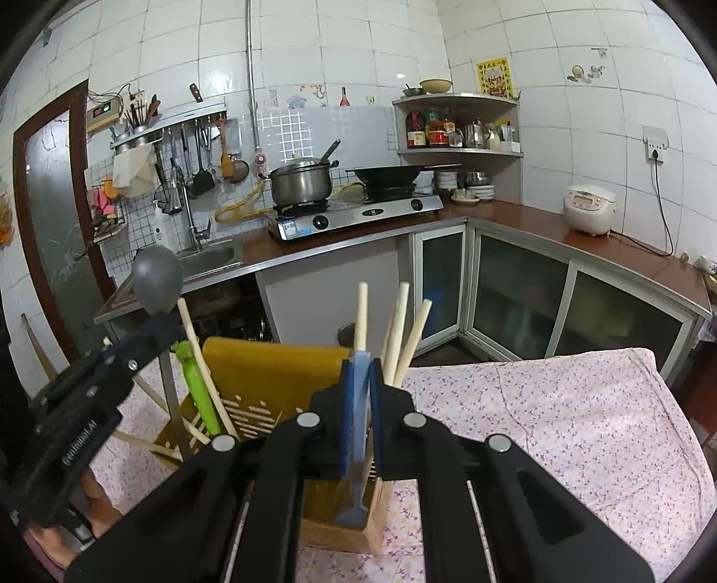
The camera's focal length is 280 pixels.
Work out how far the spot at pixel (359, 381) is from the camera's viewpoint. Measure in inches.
4.6 in
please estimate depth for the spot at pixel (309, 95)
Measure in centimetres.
116.2 cm
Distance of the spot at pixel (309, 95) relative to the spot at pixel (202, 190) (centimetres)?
74.4 cm
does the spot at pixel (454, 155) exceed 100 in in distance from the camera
no
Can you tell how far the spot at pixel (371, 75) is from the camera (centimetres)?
124.6 cm
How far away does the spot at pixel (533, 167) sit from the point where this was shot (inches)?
48.4 in
